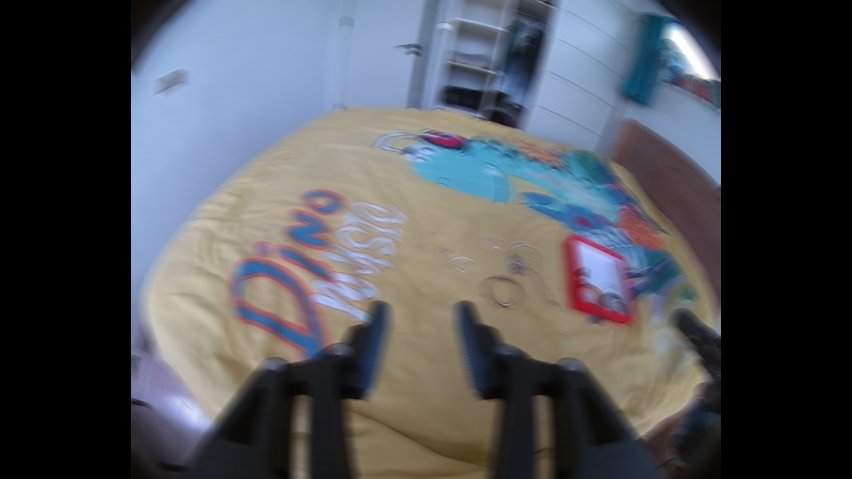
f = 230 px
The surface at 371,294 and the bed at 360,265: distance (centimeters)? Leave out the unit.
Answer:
6.0
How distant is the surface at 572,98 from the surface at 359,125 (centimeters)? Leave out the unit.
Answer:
151.4
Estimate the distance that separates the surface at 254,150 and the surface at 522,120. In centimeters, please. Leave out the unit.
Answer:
200.6
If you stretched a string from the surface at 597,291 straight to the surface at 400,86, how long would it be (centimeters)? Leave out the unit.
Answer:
208.3
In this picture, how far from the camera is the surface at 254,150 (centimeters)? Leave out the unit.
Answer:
120.0
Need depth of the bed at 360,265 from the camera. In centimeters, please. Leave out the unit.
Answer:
37.8
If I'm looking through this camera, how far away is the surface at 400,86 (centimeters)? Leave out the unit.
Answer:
164.7
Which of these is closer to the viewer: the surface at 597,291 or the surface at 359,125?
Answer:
surface at 597,291
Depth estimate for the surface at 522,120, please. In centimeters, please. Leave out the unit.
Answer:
138.1
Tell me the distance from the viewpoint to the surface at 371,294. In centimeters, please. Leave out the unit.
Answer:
34.6
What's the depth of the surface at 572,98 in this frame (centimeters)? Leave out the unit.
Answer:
111.1
